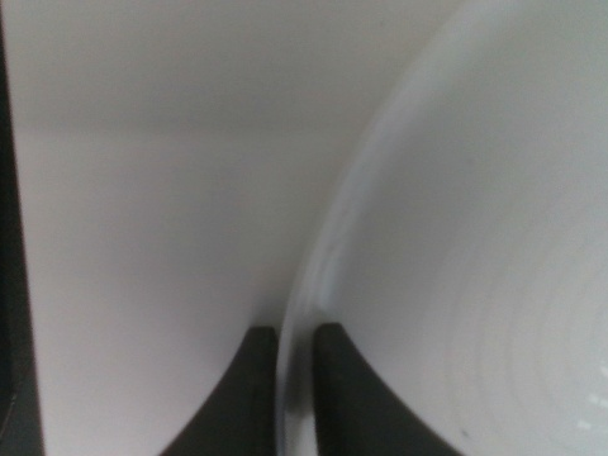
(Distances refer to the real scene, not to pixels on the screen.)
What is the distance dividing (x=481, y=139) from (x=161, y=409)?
8.8 centimetres

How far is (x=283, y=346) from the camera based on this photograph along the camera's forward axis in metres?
0.12

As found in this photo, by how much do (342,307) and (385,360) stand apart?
0.02m

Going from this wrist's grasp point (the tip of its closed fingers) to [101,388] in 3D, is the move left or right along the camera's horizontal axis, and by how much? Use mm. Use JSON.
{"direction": "left", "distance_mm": 42}

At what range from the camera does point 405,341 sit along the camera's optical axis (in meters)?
0.12

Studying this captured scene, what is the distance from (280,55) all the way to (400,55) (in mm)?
24

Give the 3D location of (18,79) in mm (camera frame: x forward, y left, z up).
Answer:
(100, 50, 26)

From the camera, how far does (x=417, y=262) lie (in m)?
0.12

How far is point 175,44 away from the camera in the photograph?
10.2 cm

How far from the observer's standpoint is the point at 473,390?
13.1 centimetres

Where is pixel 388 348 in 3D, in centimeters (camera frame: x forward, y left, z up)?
(12.5, -1.8, -2.6)

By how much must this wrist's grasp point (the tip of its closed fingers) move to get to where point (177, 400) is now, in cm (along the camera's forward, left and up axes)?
(0.5, 2.7, -0.7)

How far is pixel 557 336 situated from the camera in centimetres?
13.0

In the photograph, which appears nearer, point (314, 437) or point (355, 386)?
point (355, 386)

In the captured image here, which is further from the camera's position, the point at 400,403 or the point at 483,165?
the point at 483,165

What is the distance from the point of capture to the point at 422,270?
4.78 inches

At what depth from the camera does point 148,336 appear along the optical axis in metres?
0.12

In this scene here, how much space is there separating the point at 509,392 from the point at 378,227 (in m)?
0.05

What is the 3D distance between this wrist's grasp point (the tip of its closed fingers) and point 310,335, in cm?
0.9

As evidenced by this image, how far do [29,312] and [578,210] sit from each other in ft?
0.39

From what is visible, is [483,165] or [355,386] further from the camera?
[483,165]

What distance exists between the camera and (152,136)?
106 mm

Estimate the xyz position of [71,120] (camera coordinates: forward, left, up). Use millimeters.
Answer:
(104, 43, 20)
